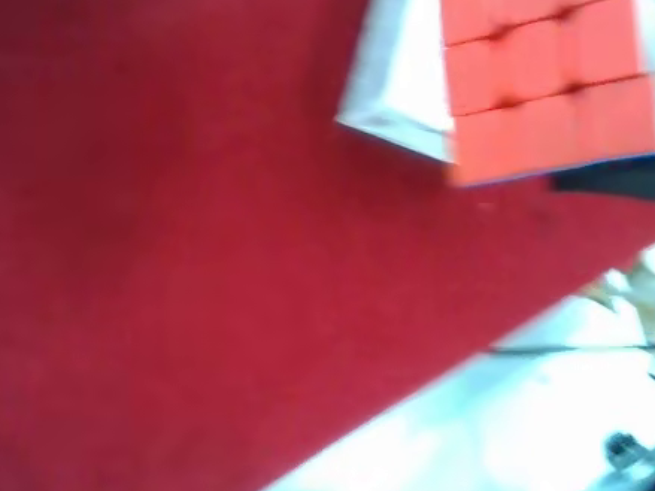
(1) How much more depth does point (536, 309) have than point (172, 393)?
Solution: 77 millimetres
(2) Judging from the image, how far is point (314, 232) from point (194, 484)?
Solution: 113 millimetres
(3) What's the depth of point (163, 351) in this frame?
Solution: 357 millimetres
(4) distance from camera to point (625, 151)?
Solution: 225 millimetres
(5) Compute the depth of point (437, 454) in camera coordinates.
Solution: 563 millimetres
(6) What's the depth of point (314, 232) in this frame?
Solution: 383 millimetres
